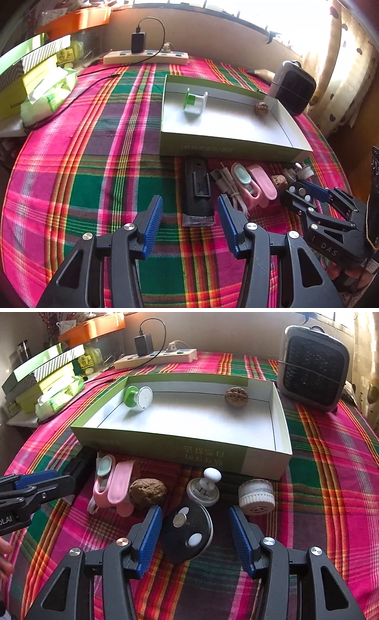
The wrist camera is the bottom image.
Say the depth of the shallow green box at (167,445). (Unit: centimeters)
Approximately 14.4 cm
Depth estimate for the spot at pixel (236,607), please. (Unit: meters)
Approximately 0.079 m
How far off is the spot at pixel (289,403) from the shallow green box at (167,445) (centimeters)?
Approximately 21.0 cm
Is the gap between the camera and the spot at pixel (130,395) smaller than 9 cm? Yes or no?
No
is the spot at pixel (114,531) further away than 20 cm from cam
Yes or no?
No
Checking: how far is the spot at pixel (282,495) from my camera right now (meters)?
Approximately 0.129 m
